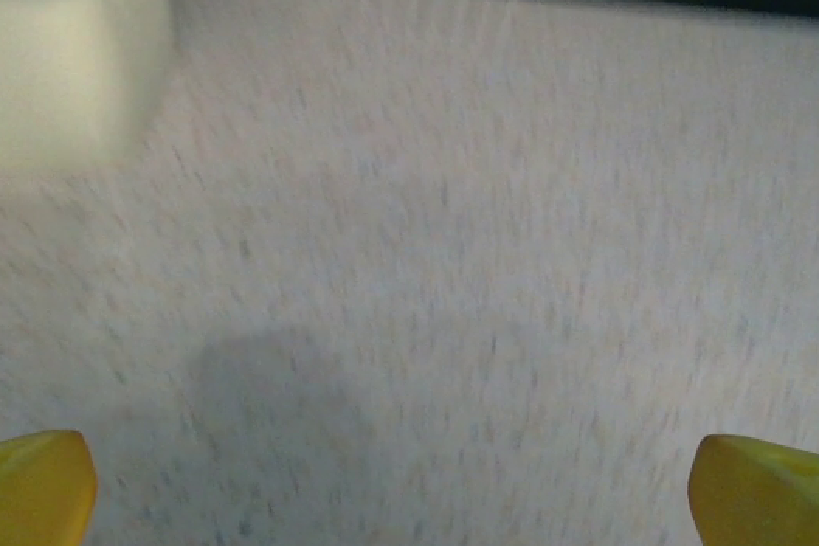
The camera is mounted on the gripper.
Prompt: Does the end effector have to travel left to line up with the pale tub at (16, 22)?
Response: Yes

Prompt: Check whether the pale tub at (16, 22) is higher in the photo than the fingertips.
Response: Yes.

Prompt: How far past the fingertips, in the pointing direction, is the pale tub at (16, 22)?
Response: About 6.1 inches, forward only.

